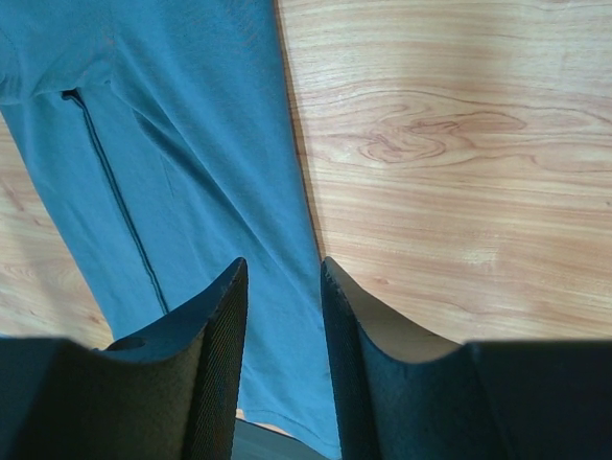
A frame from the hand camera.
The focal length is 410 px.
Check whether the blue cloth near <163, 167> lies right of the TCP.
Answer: no
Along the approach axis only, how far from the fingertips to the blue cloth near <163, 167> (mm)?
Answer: ~127 millimetres
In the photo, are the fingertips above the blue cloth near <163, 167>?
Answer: no
